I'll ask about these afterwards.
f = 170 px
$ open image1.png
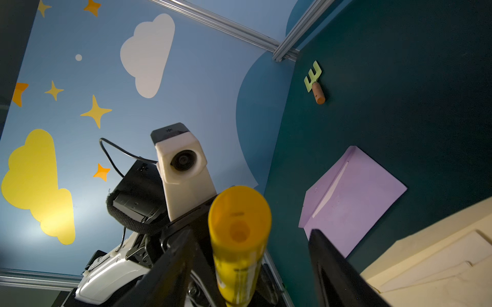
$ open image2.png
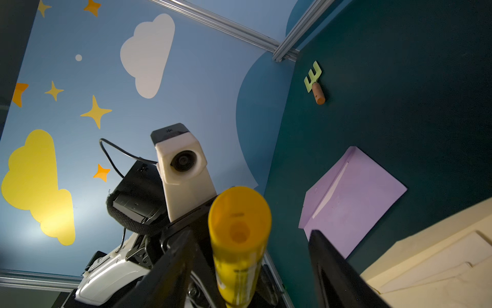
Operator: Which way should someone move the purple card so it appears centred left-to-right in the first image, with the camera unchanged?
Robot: left
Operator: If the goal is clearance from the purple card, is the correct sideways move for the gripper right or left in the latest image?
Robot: left
